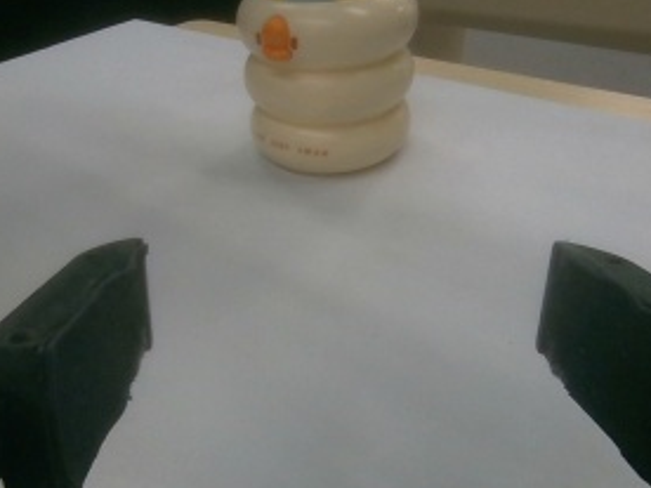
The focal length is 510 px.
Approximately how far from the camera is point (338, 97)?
0.929 ft

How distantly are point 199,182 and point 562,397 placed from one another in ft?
0.74

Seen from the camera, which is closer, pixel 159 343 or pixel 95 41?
pixel 159 343

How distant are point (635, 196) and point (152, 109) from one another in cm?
33.9

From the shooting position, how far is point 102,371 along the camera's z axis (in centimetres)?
7.5

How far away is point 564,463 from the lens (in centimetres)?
17.5

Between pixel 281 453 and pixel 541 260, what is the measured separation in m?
0.16

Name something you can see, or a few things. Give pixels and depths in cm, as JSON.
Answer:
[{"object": "cream ringed holder", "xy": [331, 64], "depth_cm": 27.2}, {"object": "orange round emblem", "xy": [274, 38], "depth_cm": 26.2}]

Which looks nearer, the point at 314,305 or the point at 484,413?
the point at 484,413

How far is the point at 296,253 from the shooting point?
0.857 feet

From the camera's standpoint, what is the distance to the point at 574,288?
89mm

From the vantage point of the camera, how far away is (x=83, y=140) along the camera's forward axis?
36.3 cm

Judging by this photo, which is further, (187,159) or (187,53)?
(187,53)

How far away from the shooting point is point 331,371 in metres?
0.20

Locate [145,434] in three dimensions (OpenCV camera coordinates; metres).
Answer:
(-0.065, 0.069, 0.183)

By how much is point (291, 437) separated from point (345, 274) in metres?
0.09

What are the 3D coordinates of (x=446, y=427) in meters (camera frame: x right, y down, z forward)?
(0.043, 0.065, 0.185)

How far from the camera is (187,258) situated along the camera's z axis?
25.9 centimetres
